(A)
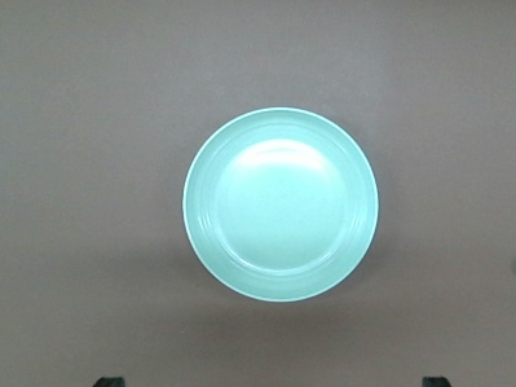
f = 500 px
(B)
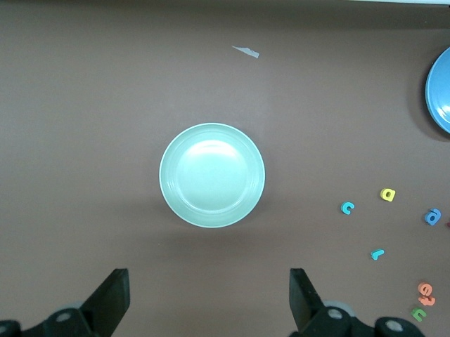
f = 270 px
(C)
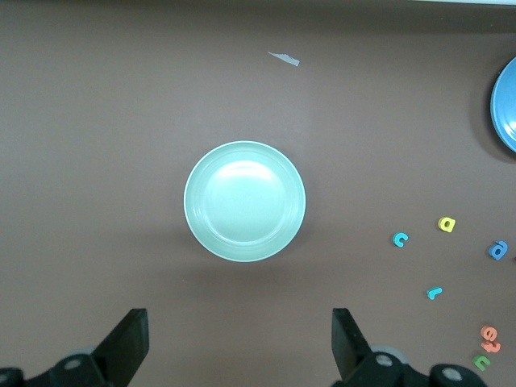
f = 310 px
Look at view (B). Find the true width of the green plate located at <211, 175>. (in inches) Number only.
7.8
